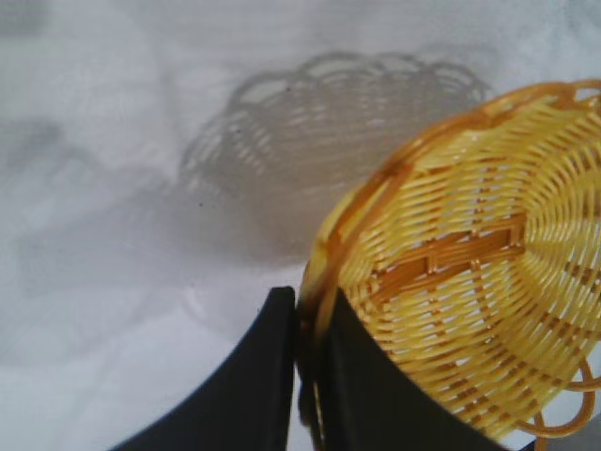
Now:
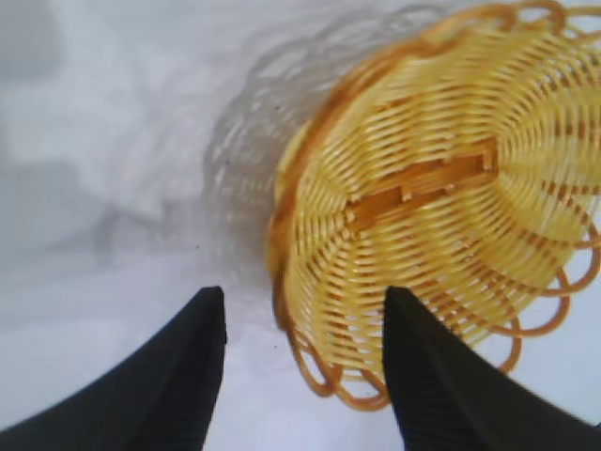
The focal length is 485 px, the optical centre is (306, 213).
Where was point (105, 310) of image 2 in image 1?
[99, 270]
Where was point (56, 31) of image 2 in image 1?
out of view
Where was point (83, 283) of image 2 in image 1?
[82, 240]
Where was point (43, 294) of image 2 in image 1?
[43, 245]
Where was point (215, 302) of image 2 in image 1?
on the gripper
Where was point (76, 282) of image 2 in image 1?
[76, 238]
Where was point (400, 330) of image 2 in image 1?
on the gripper
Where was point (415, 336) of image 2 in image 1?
on the gripper
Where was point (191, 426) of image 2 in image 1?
on the gripper
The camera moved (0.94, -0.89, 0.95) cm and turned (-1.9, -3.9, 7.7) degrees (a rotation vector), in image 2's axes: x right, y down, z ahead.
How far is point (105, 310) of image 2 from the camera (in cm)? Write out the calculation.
In image 1: (99, 270)
Lens distortion: small
With the camera's turn undone = (99, 270) rotated by (1.9, 3.9, -7.7) degrees = (146, 277)
Parallax in x = 146 - 105 = 41 px
Pixels from centre = 146 - 306 = -160 px
Depth = (focal length · move right - pixels from centre · move ahead) / parallax = (485 · 0.94 - (-160) · 0.95) / 41 = (455.9 - (-152)) / 41 = 607.9 / 41 = 14.8 cm
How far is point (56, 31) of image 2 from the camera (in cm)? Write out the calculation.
In image 1: out of view, so can't triangulate
Depth by eye ≈ 12.8 cm
